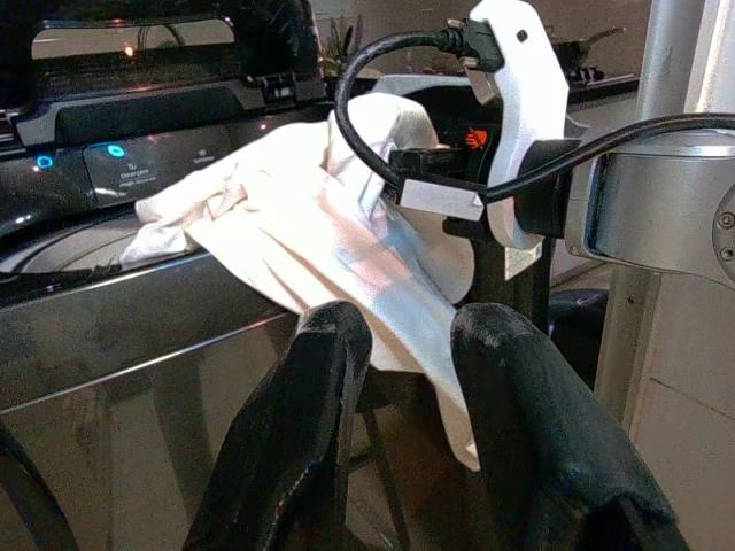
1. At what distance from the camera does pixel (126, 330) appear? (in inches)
11.1 in
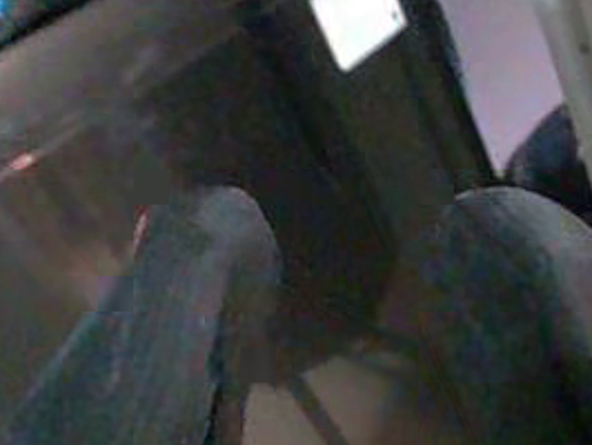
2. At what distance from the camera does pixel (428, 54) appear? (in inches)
22.6 in
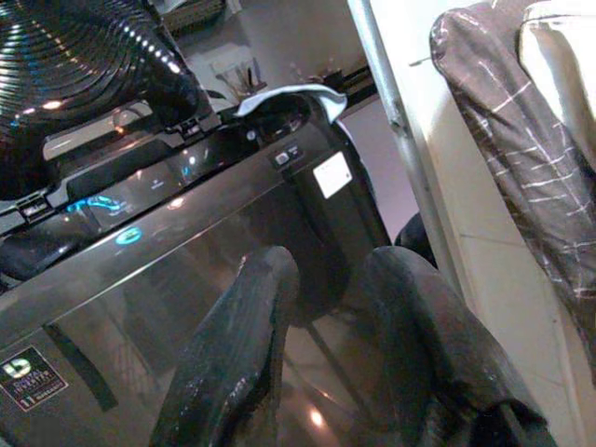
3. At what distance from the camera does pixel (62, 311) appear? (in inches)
14.7 in
